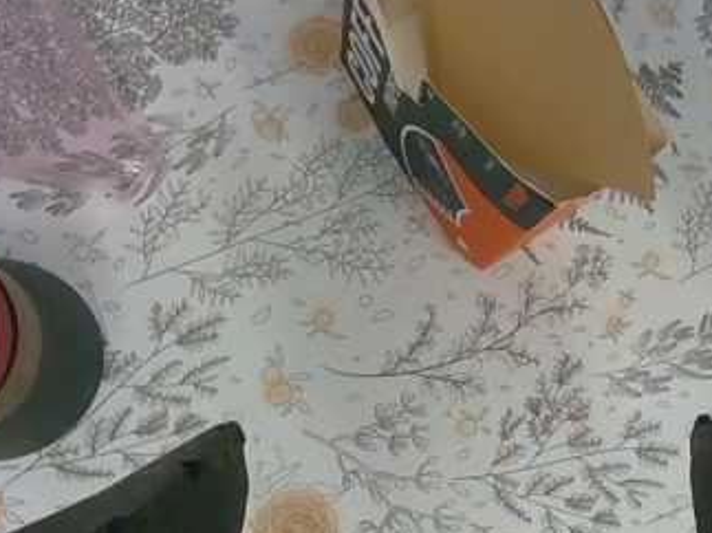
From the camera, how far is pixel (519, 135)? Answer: 33.7 cm
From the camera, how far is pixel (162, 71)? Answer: 44.7 cm
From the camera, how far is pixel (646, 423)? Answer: 43.5 cm
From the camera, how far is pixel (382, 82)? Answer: 40.0 cm
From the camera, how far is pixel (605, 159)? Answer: 31.7 cm
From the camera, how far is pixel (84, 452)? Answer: 41.2 cm
